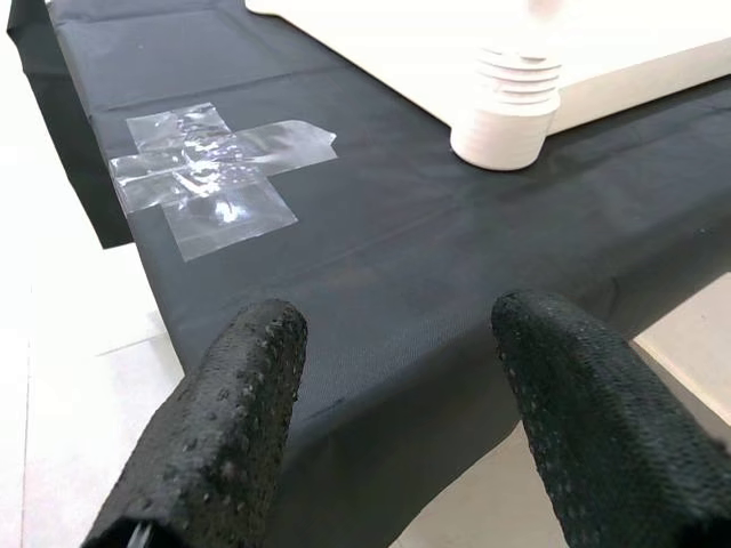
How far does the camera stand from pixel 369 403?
0.512 ft

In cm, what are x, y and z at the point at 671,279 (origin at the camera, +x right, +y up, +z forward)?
(16.1, -0.4, 24.6)

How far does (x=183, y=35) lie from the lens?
1.284ft

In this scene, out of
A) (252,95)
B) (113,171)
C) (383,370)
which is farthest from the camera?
(252,95)

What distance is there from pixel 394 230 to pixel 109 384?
2.967 ft

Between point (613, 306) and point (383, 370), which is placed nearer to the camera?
point (383, 370)

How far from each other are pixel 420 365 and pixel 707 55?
0.37 metres

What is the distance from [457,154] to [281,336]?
0.22 meters

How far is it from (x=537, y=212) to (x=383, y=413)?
0.14 m

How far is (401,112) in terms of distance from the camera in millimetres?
316

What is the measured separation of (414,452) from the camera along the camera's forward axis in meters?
0.18

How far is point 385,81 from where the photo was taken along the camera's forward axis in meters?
0.34

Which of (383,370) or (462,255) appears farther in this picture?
(462,255)

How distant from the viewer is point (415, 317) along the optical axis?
0.18 meters

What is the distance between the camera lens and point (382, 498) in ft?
0.59

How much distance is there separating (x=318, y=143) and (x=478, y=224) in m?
0.11

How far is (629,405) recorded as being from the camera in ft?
0.20

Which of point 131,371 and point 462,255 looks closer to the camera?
point 462,255

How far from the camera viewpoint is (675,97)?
358 mm

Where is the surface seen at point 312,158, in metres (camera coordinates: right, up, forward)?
(-0.035, 0.067, 0.268)

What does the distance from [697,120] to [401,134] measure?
220mm

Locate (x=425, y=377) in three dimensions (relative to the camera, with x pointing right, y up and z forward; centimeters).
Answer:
(1.9, -3.8, 16.6)

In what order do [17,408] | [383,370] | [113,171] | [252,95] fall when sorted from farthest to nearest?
[17,408]
[252,95]
[113,171]
[383,370]
